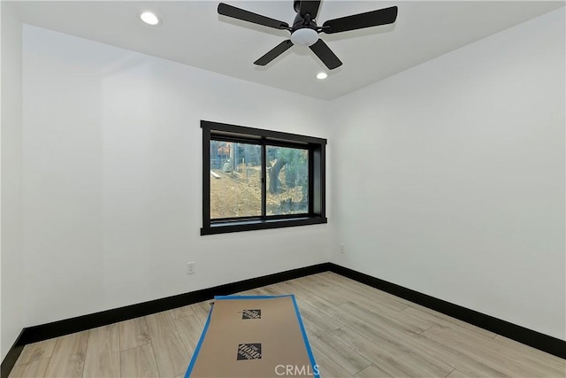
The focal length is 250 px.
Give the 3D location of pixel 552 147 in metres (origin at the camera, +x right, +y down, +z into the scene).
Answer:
(2.10, -0.32, 1.95)

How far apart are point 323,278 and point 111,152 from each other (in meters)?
2.98

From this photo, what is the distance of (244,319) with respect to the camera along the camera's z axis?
2.39 metres

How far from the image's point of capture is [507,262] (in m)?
2.17

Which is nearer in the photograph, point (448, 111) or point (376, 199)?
point (448, 111)

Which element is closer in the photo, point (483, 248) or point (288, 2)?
point (288, 2)

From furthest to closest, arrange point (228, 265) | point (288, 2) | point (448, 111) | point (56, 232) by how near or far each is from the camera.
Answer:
point (228, 265), point (448, 111), point (56, 232), point (288, 2)

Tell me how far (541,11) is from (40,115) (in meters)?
4.11

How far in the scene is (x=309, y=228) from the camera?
3.71 metres

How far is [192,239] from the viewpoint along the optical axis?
9.10 ft

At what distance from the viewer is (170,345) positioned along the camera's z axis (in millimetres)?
2037

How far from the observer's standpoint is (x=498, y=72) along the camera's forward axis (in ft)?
7.27

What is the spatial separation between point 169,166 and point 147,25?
1265mm

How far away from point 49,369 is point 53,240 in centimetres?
97

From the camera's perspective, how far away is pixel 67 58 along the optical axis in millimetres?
2197

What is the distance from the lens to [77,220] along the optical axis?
223 cm

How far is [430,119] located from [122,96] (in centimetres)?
316

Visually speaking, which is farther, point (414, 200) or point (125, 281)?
point (414, 200)

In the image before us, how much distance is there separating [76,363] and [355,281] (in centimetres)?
300

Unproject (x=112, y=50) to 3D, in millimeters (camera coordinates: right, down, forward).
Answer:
(-1621, -1322, 2379)

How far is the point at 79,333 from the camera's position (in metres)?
2.20

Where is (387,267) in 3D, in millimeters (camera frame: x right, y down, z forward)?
(1298, 975, 3094)

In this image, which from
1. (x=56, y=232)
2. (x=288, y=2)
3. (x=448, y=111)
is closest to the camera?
(x=288, y=2)
